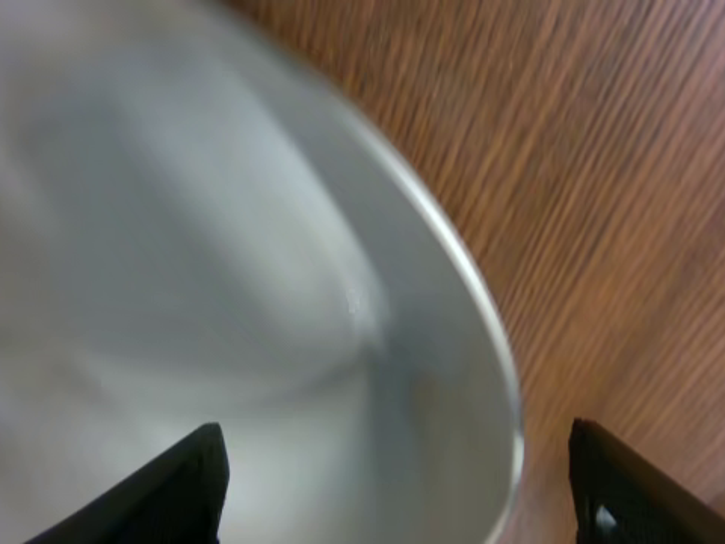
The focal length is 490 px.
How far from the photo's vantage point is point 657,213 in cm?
11.1

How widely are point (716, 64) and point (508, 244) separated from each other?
0.056 metres

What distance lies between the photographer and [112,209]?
139 mm

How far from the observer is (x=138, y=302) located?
0.510ft

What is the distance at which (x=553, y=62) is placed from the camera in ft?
0.325

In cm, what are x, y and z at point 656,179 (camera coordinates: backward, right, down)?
(-10.7, 6.6, -2.1)

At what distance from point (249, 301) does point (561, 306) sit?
88 mm

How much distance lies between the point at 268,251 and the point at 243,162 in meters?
0.025

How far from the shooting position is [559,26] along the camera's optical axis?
0.095 meters

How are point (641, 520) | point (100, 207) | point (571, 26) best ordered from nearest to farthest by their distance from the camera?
point (641, 520) < point (571, 26) < point (100, 207)

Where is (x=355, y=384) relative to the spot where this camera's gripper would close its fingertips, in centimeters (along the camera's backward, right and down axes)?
(-6.0, -0.7, 0.1)

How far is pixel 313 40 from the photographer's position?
10.7cm

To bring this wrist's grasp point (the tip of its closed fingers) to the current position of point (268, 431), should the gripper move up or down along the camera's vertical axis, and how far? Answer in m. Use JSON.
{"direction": "down", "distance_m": 0.021}

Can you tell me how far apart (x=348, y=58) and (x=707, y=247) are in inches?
3.73

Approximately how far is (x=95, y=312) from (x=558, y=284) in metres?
0.141

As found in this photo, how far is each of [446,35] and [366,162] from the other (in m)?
0.033

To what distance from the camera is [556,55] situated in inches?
3.86

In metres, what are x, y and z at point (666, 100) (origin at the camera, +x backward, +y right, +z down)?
(-0.098, 0.063, -0.036)

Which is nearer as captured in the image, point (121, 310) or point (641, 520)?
point (641, 520)

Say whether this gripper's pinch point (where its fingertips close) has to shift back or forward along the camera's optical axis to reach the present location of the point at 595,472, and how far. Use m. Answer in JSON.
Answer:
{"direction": "back", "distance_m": 0.018}

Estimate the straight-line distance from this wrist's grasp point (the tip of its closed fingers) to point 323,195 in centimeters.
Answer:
6.3

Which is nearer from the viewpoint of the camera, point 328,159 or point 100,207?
point 328,159

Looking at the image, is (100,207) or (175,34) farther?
(100,207)

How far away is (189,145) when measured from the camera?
12.4cm

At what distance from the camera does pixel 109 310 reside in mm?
159

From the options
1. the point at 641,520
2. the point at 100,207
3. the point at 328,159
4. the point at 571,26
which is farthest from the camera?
the point at 100,207

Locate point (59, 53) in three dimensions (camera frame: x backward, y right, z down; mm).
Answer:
(-117, -71, -51)
